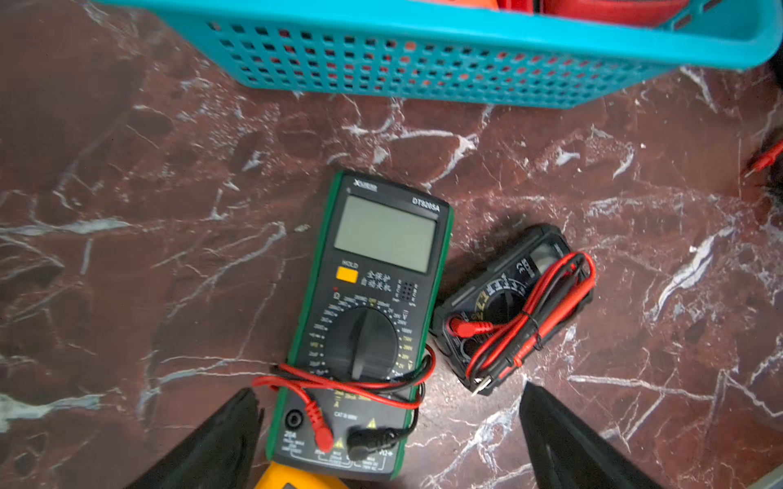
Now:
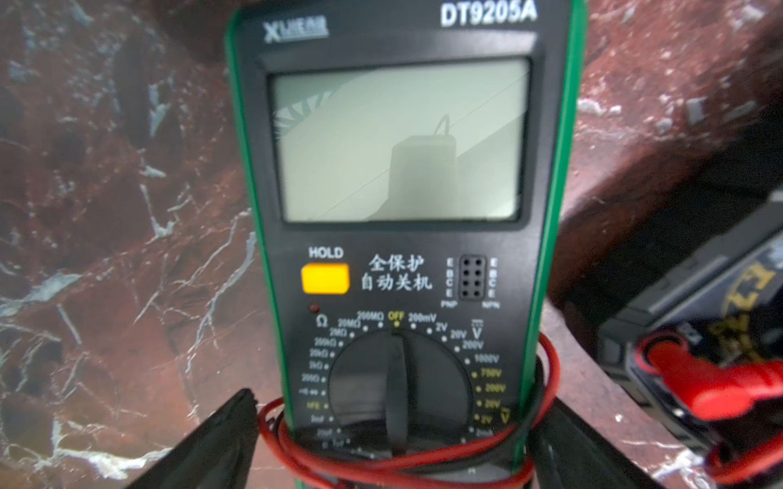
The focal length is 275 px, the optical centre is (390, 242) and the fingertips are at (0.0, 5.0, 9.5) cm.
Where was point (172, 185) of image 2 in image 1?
[239, 195]
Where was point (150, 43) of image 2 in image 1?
[267, 137]
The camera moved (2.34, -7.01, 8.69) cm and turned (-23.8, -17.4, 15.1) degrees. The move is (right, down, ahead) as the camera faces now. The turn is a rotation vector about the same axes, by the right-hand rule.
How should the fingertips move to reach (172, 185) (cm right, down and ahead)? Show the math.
Same point in image 1: (239, 195)
Lens distortion: small
Corrected for the turn = (239, 195) rotated by (23.8, 17.4, -15.1) degrees = (300, 110)
Disparity in x = 300 - 172 = 128 px
Pixels from centre = 300 - 390 = -90 px
Depth = (focal length * move right - pixels from centre * move ahead) / disparity = (275 * 2.34 - (-90) * 8.69) / 128 = (643.5 - (-782.1)) / 128 = 1425.6 / 128 = 11.1 cm
Right of the camera = (x - centre x) * depth / focal length = (172 - 390) * 11.1 / 275 = -8.8 cm
Down from the camera = (y - centre y) * depth / focal length = (185 - 242) * 11.1 / 275 = -2.3 cm
Offset = (right, down, depth) - fingertips = (-8.8, -2.3, 11.1) - (0.0, 5.0, 9.5) = (-8.8, -7.3, 1.6) cm
Between the fingers? no
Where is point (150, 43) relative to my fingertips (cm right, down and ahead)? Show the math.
Same point in image 1: (267, 137)
Lens distortion: small
Corrected for the turn = (267, 137) rotated by (23.8, 17.4, -15.1) degrees = (298, 30)
Disparity in x = 298 - 150 = 148 px
Pixels from centre = 298 - 390 = -92 px
Depth = (focal length * move right - pixels from centre * move ahead) / disparity = (275 * 2.34 - (-92) * 8.69) / 148 = (643.5 - (-799.48)) / 148 = 1442.98 / 148 = 9.7 cm
Right of the camera: about -8.5 cm
Down from the camera: about -6.7 cm
Offset = (right, down, depth) - fingertips = (-8.5, -6.7, 9.7) - (0.0, 5.0, 9.5) = (-8.5, -11.7, 0.2) cm
Between the fingers? no
